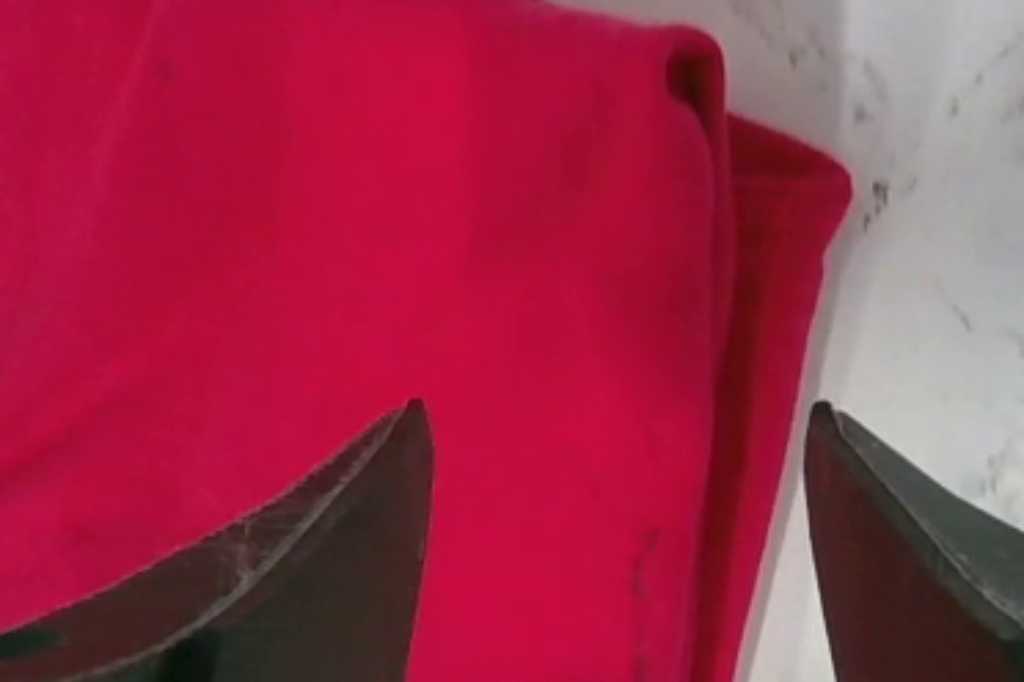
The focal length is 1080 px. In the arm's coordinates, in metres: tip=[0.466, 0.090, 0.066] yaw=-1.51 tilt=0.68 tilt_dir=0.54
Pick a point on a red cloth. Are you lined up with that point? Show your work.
Red cloth: at (133, 218)
Going straight down, the gripper lands at: (675, 374)
Error right in the picture ≈ -0.116 m
Error up in the picture ≈ 0.017 m
Picture right, in the arm's axes = (cos(yaw), sin(yaw)) = (cos(-1.51), sin(-1.51)) = (0.061, -0.998)
Picture up, in the arm's axes = (-sin(yaw), cos(yaw)) = (0.998, 0.061)
Move = error right × picture right + error up × picture up = -0.116 × (0.061, -0.998) + 0.017 × (0.998, 0.061) = (0.010, 0.117) m
Goal = tip + move = (0.466, 0.090) + (0.010, 0.117) = (0.476, 0.207) m
Length of the move = √(0.010² + 0.117²) = 0.117 m
Lined up (within 0.02 m)? 0.117 ≥ 0.02, so no
